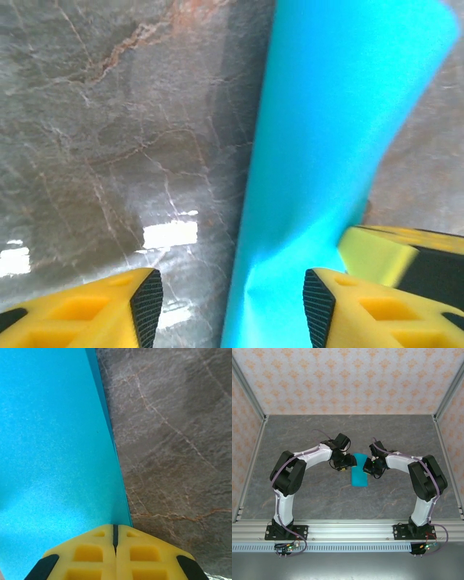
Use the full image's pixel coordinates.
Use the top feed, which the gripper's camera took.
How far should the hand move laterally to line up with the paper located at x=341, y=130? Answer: Right 4.6 cm.
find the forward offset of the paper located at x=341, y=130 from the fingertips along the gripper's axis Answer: 4.8 cm.
